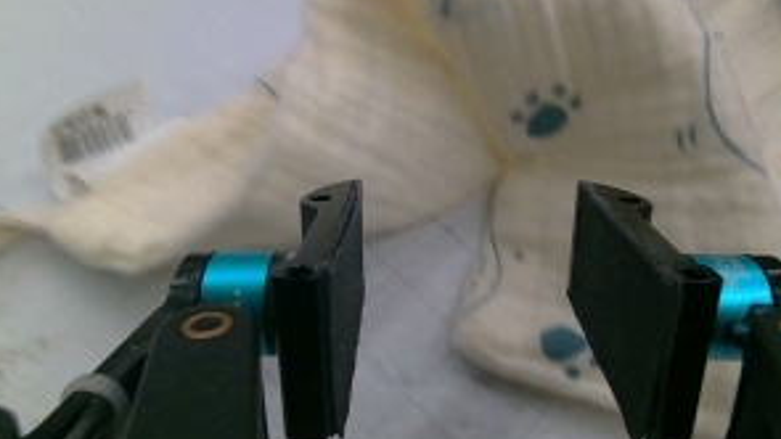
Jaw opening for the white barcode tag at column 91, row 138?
around 3.1 centimeters
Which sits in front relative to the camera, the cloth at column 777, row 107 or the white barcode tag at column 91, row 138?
the white barcode tag
